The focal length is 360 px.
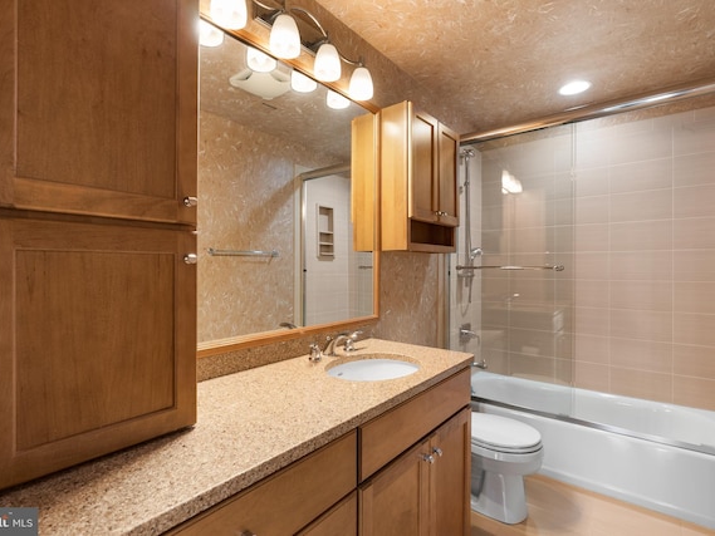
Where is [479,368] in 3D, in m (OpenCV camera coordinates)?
(0.95, 0.79, 2.84)

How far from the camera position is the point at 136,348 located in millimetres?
726

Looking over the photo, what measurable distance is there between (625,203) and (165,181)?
2987 millimetres

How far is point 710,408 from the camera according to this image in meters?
2.35

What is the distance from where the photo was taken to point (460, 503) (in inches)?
57.9

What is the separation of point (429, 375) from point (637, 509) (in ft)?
5.59

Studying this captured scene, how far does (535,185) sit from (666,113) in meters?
0.90

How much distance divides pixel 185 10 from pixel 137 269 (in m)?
0.58

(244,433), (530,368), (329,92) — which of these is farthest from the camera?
(530,368)

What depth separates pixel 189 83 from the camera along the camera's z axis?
0.80m

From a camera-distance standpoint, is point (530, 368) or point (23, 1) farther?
point (530, 368)

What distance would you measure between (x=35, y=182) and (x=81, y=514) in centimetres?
53

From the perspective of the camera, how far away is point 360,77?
5.33 ft

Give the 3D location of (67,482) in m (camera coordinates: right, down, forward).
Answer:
(-0.50, 0.37, 0.61)

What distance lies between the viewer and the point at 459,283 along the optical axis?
2709mm

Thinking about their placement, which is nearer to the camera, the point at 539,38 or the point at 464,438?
the point at 464,438

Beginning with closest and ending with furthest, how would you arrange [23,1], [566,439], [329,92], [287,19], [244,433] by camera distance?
[23,1], [244,433], [287,19], [329,92], [566,439]

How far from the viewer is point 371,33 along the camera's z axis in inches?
69.4

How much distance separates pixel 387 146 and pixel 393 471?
55.2 inches

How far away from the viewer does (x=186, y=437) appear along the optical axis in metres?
0.79

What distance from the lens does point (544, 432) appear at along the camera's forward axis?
2.26m

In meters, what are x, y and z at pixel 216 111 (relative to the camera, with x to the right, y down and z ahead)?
(-0.47, -0.53, 1.21)

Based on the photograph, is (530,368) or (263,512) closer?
(263,512)
